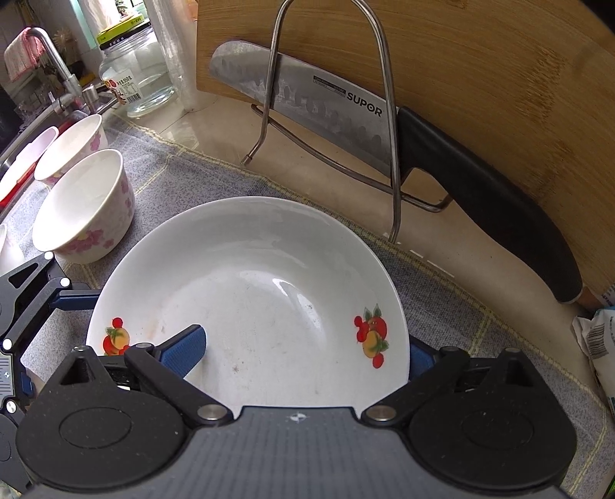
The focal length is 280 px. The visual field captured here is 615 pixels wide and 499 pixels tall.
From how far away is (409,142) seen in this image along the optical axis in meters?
0.121

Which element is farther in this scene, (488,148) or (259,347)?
(259,347)

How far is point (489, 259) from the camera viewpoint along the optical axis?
0.165 meters

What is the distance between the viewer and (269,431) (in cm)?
4.8

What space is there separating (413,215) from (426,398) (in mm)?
151

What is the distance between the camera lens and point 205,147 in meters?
0.255

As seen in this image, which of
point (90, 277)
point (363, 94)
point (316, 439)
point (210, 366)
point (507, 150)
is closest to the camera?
point (316, 439)

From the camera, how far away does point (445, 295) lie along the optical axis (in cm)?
15.3

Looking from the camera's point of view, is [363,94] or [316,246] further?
[316,246]

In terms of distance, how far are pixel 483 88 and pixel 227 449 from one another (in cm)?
15.9

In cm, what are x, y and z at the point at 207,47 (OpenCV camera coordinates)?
(-7.7, -18.1, 18.0)

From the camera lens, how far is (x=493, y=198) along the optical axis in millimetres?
104

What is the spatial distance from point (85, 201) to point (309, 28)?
0.242 metres

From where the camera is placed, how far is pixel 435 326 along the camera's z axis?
0.490 ft

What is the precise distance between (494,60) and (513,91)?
17 millimetres

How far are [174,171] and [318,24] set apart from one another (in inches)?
7.19

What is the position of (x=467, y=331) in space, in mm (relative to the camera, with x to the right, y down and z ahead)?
(99, 41, 144)

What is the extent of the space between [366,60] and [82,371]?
0.181m

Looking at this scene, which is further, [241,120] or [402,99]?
[241,120]

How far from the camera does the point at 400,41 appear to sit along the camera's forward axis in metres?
0.103

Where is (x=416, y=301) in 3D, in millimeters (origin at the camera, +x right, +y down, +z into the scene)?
(70, 23, 158)

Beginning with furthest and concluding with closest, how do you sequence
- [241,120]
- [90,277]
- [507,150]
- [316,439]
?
[241,120]
[90,277]
[507,150]
[316,439]

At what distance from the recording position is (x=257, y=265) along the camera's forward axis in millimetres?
172
